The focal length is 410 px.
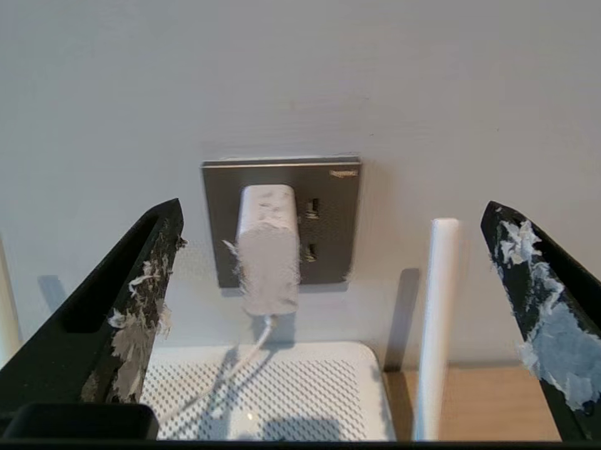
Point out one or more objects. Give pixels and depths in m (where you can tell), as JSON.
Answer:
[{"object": "router", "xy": [305, 394], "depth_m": 0.286}, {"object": "white adapter", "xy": [268, 249]}, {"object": "grey wall socket", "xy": [330, 207], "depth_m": 0.242}]

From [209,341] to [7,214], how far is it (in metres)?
0.15

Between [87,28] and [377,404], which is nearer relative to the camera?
[87,28]

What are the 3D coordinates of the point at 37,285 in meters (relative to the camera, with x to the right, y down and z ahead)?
(-0.170, 0.039, 0.261)

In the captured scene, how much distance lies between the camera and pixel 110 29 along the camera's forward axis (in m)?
0.19

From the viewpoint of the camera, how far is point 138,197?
236 mm

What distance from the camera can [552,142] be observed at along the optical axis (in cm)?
23.8

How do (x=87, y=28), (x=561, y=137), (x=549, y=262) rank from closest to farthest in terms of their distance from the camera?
(x=549, y=262) < (x=87, y=28) < (x=561, y=137)

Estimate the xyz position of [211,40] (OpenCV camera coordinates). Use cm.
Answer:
(-4.3, -8.8, 19.5)

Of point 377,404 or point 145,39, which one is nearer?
point 145,39

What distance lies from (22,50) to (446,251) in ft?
0.73

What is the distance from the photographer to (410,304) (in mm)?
300

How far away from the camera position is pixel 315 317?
298 mm

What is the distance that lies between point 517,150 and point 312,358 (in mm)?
201

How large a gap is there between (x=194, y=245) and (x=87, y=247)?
6.5 cm

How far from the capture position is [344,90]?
0.21 metres

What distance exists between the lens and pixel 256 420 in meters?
0.27

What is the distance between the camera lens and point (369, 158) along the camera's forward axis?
0.23m
